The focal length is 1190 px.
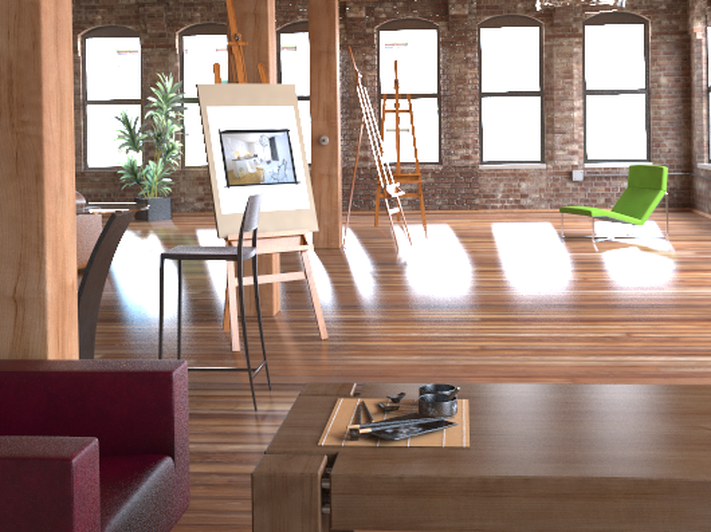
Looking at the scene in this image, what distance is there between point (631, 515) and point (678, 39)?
1508 cm

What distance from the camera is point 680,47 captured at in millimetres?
16634

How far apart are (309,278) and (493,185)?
33.2 feet

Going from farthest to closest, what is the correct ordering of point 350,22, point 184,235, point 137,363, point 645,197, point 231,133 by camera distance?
point 350,22 > point 184,235 > point 645,197 > point 231,133 > point 137,363

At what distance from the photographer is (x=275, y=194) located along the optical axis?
7241 millimetres

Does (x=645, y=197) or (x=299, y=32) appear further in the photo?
(x=299, y=32)

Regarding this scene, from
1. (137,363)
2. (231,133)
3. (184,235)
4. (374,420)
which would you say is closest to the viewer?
(374,420)

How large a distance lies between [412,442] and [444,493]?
262 mm

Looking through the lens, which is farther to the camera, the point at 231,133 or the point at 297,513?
the point at 231,133

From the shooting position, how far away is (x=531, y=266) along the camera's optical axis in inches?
424

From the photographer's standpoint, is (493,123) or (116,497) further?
(493,123)

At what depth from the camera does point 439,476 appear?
2.59 metres

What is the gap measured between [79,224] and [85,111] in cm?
747

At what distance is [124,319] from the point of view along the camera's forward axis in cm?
815

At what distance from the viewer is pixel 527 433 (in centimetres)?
292

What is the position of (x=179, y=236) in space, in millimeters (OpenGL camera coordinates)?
(-2106, 356, -14199)

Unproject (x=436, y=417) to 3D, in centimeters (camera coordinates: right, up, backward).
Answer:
(20, -38, -305)

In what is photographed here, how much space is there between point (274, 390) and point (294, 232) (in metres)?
1.54

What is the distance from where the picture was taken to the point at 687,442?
2.82 meters

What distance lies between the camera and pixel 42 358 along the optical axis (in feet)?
12.3

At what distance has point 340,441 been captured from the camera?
2.86 meters

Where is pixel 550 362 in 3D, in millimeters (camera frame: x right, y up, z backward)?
(1048, -512, -6505)

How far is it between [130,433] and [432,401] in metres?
0.93
